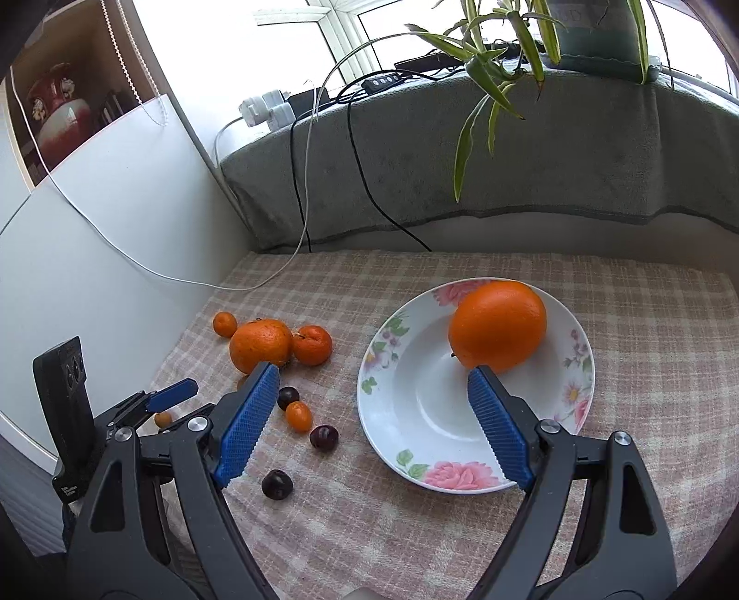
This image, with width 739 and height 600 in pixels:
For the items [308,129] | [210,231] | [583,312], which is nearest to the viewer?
[583,312]

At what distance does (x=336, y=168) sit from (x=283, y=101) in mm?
167

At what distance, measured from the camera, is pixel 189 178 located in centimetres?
42.0

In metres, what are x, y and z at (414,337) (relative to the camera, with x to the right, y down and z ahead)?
(0.038, 0.040, 0.243)

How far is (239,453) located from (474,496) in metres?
0.162

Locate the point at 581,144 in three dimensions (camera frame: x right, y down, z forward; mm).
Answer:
(203, -143, 192)

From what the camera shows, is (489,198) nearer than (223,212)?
Yes

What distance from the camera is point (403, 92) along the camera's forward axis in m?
0.246

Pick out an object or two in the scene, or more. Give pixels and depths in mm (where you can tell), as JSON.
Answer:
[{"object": "white wall panel", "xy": [102, 222]}, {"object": "floral plate", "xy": [393, 443], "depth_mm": 176}, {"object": "spider plant", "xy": [499, 51]}]

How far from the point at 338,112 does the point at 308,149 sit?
0.243ft

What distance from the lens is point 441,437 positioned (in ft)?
0.597

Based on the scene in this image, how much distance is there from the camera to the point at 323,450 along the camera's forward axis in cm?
21.2

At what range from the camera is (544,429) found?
0.216 feet

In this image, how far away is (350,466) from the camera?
0.194 metres

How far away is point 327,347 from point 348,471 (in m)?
0.123

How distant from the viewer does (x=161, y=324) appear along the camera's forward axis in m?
0.399

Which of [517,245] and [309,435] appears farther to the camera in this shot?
[517,245]

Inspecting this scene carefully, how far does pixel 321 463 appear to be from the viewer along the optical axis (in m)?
0.202
